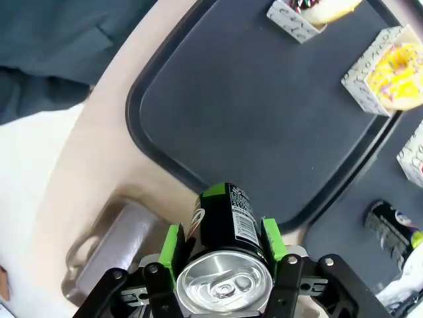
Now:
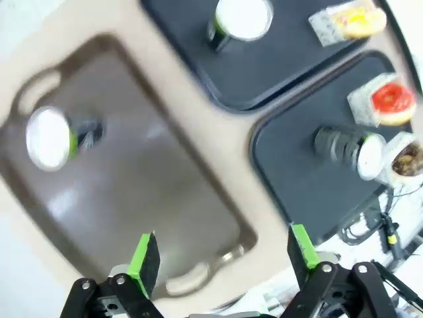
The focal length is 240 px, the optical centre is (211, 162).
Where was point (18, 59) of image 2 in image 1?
[49, 221]
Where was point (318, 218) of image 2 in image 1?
[375, 273]
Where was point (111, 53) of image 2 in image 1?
[135, 208]
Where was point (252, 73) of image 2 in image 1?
[289, 185]
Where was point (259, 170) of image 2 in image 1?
hidden
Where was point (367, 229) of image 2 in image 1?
out of view
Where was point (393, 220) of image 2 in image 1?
out of view
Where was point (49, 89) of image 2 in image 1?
[93, 245]
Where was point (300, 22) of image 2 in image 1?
[331, 97]
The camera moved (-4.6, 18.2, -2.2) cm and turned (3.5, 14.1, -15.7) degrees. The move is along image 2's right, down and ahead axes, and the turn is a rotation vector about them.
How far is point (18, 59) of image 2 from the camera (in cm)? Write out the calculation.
Same point in image 1: (49, 221)
Lens distortion: too large to triangulate
Depth ≈ 25.3 cm
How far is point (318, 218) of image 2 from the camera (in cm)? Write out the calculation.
Same point in image 1: (375, 273)
Lens distortion: too large to triangulate
Depth ≈ 38.9 cm
